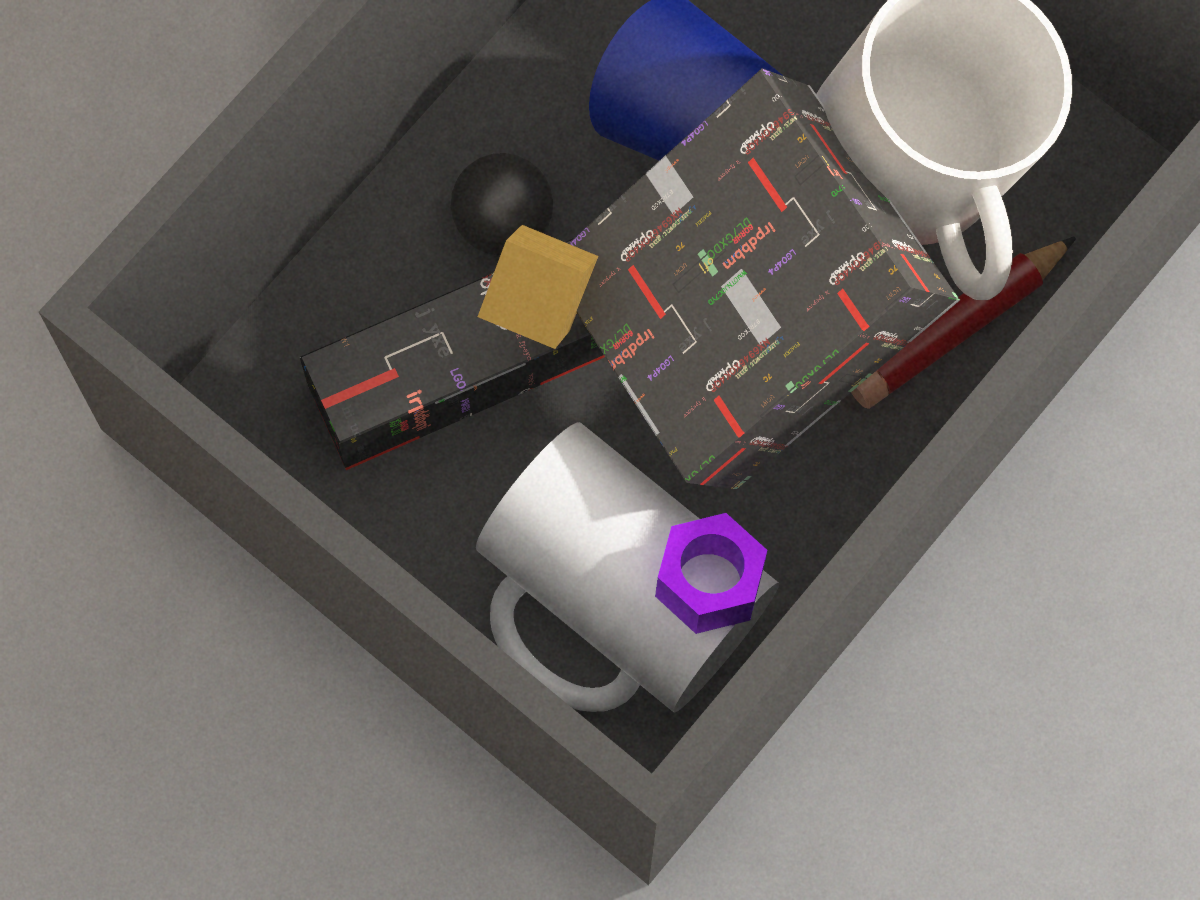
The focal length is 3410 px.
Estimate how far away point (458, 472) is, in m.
1.432
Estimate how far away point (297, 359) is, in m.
1.444
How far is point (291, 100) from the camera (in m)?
1.311
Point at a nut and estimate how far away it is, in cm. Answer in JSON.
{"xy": [720, 544], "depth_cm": 133.5}
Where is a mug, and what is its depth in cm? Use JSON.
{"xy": [953, 115], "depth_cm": 138.9}
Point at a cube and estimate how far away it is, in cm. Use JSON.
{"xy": [537, 286], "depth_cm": 132.4}
